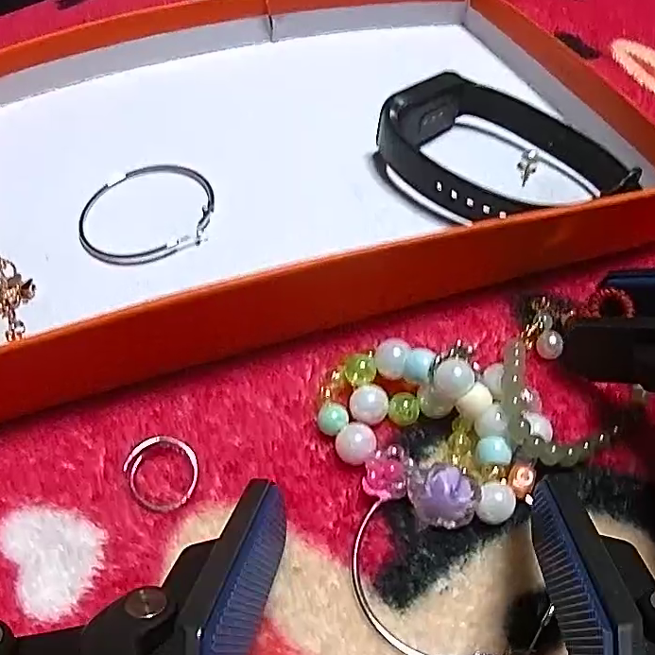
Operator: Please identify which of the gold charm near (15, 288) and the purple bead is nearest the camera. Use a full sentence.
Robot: When the gold charm near (15, 288) and the purple bead are compared by distance to the camera, the closer is the purple bead.
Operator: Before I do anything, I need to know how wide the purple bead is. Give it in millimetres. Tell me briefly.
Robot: Measured across, the purple bead comes to 15 mm.
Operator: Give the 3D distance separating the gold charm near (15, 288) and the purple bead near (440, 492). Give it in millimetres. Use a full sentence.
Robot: Measured in 3D, the distance from the gold charm near (15, 288) to the purple bead near (440, 492) is 147 mm.
